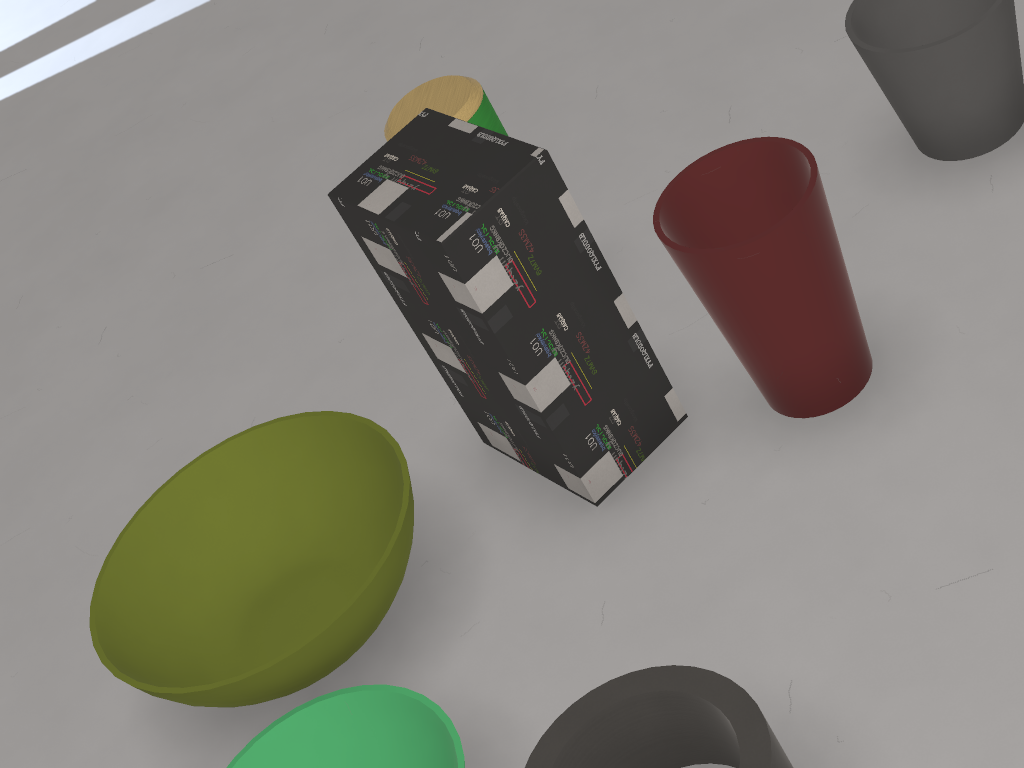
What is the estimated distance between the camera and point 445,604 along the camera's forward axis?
0.877 metres

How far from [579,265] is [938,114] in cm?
21.4

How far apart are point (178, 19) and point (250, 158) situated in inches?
10.16

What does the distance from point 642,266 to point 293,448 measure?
20.5 cm

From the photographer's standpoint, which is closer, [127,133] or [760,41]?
[760,41]

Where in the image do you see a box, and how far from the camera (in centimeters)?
(511, 300), 81.1 centimeters

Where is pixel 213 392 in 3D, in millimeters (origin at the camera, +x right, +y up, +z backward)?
(-168, -5, -1082)

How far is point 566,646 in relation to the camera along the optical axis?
2.709ft

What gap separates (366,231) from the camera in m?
0.844

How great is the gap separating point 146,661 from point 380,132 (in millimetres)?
440

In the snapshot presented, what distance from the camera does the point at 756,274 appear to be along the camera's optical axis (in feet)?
2.610

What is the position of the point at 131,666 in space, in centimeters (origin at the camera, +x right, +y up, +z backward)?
(-17.3, -12.8, -87.3)

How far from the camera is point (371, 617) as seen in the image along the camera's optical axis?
2.744 feet

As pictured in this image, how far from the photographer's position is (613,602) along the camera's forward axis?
832 millimetres

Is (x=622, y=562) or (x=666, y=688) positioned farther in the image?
(x=622, y=562)

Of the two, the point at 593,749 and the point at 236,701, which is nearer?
the point at 593,749

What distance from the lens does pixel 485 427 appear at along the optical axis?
0.924 meters

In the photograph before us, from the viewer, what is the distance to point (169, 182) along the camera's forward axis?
1.283 metres
